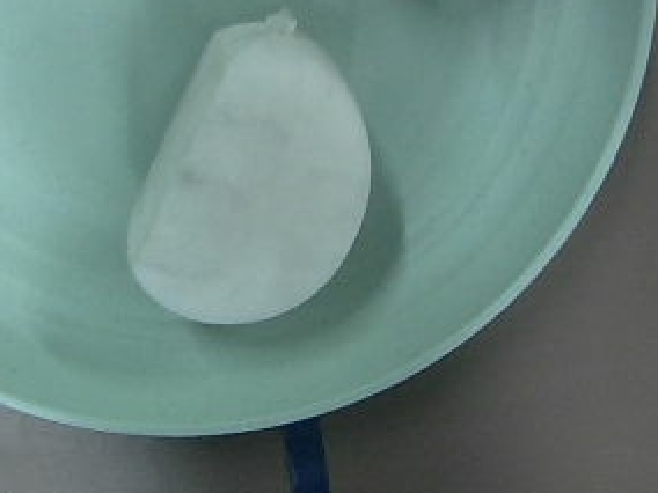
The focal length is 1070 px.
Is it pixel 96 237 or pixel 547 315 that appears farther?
pixel 547 315

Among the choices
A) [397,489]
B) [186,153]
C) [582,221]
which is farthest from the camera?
[397,489]

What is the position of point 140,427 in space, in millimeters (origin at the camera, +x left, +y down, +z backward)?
(43, 41, -249)

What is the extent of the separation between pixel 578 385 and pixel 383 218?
0.246ft

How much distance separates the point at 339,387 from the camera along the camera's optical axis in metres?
0.256

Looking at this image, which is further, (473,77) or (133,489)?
(133,489)

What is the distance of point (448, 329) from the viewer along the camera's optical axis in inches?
9.96

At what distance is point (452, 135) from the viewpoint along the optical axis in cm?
25.3

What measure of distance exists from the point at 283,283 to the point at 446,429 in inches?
3.47

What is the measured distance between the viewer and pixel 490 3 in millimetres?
243

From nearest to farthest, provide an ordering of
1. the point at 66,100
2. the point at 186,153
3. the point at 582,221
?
the point at 186,153 → the point at 66,100 → the point at 582,221

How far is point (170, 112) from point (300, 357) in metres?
0.066

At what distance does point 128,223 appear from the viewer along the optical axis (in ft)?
0.828

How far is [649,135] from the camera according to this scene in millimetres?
267

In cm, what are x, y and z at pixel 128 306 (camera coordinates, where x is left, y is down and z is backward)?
(4.8, 1.4, -25.5)

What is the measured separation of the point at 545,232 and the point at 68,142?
11.0 cm

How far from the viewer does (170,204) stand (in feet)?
0.706

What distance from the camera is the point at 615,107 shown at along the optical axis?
23.6cm

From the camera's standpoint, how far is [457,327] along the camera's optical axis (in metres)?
0.252

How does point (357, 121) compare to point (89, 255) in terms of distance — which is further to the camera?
point (89, 255)

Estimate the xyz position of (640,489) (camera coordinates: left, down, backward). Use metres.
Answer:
(-0.084, 0.066, -0.308)

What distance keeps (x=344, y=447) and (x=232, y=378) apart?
4.8cm

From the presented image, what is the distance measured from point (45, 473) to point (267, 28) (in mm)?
136
